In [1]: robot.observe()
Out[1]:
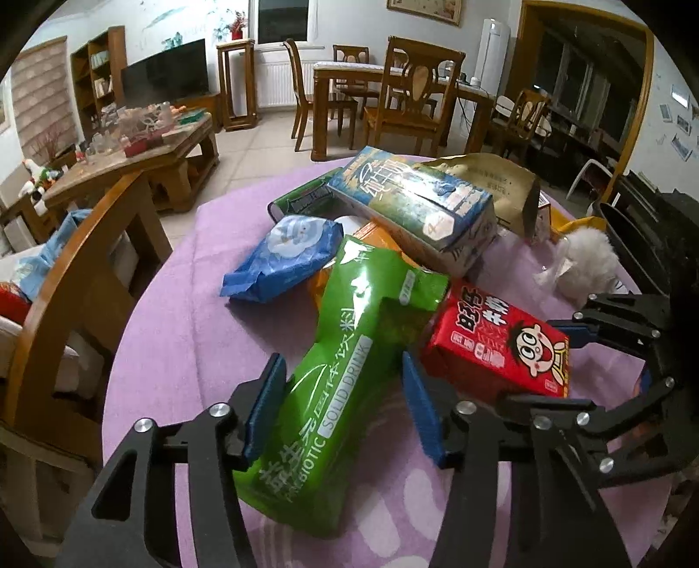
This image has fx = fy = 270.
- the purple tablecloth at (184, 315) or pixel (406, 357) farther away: The purple tablecloth at (184, 315).
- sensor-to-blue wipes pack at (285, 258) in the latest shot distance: 6.6 inches.
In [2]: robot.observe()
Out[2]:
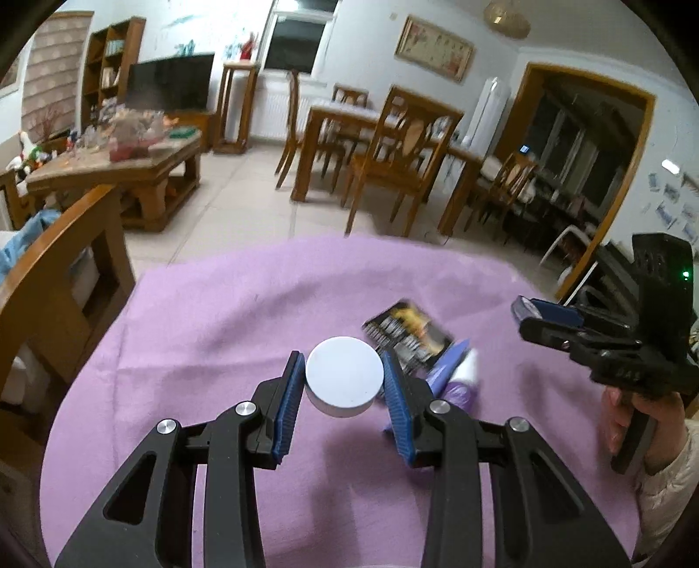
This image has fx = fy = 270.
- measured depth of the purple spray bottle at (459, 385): 6.2 inches.
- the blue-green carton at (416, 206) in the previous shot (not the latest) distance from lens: 6.2 inches.
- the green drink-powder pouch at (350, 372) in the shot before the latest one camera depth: 4.2 inches.
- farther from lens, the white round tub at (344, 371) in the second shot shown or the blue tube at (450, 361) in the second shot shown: The blue tube.
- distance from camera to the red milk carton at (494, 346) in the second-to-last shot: 4.9 inches.
